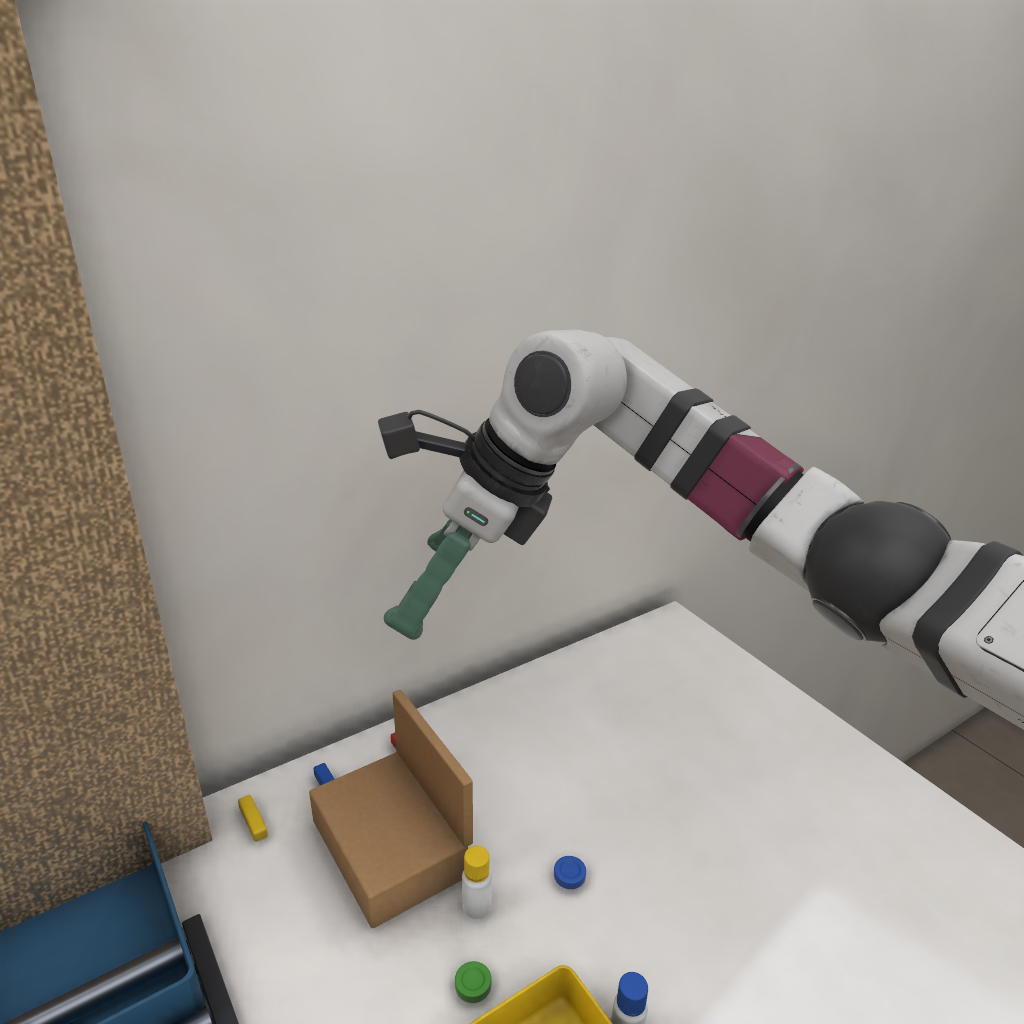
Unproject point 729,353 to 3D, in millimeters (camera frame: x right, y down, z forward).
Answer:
(278, -202, 1038)

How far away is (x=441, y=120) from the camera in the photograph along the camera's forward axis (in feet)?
2.308

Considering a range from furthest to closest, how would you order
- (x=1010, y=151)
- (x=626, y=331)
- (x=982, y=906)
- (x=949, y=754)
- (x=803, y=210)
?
(x=949, y=754)
(x=1010, y=151)
(x=803, y=210)
(x=626, y=331)
(x=982, y=906)

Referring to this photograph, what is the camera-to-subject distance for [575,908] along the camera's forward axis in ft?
2.424

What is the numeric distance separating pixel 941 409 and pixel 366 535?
1074 millimetres

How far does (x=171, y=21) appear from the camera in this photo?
1.862ft

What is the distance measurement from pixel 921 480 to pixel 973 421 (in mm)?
151

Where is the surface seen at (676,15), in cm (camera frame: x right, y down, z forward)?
(15.9, -48.1, 78.9)

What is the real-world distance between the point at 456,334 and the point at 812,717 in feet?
1.990

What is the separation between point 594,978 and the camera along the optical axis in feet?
2.240

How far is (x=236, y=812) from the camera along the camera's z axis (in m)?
0.825

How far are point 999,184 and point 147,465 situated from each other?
1.248 m

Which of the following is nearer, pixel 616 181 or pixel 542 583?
pixel 616 181

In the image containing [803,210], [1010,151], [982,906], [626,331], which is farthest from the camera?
[1010,151]

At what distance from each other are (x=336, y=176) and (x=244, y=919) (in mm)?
649

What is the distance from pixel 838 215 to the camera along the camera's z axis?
1044 mm

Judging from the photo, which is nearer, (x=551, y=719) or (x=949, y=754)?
(x=551, y=719)

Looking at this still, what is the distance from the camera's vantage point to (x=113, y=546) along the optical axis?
618 millimetres

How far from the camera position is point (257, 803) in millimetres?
836

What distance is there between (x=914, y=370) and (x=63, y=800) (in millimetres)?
1283

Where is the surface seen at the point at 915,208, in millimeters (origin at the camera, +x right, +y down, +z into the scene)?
(559, -420, 1127)

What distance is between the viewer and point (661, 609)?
1146 mm

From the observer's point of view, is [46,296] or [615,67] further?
[615,67]
